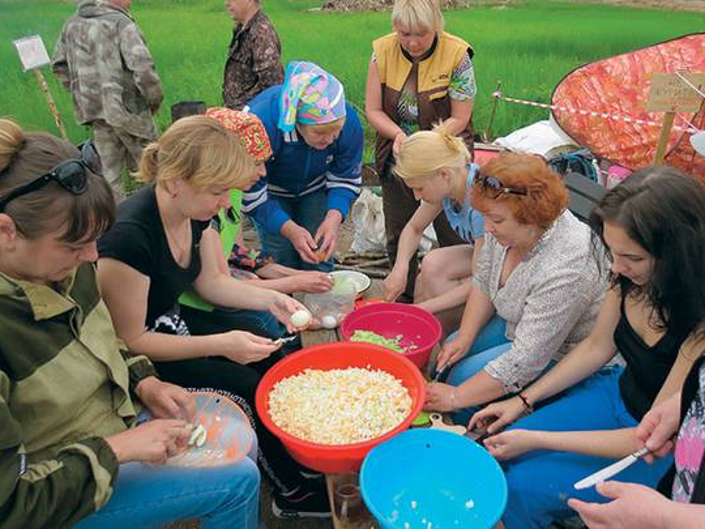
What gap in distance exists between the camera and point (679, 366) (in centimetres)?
163

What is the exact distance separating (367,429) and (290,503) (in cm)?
71

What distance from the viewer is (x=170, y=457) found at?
1.65 m

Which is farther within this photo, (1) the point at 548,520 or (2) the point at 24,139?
(1) the point at 548,520

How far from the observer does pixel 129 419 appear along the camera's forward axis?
169cm

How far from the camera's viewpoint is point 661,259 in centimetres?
155

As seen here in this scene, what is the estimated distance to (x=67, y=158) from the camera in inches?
53.6

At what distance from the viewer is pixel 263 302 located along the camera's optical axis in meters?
2.40

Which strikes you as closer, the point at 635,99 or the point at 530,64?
the point at 635,99

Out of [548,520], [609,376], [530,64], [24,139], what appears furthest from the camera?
[530,64]

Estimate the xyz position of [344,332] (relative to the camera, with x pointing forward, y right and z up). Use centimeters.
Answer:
(229, -4, -28)

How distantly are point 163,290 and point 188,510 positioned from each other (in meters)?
0.80

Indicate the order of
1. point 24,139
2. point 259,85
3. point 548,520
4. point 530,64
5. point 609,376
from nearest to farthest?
point 24,139, point 548,520, point 609,376, point 259,85, point 530,64

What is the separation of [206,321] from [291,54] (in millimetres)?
5186

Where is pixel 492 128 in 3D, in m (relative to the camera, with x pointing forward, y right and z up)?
(6.00, 1.54, 1.49)

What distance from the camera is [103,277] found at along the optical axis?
181cm

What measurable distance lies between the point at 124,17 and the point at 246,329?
3.09m

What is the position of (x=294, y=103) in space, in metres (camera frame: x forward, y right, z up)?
(2.62, -0.28, 0.77)

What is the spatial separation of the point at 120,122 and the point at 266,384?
343 cm

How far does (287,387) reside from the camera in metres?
1.94

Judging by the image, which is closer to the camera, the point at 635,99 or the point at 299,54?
the point at 635,99

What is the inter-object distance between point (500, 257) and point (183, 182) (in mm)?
1294

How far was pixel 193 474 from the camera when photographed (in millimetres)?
1618
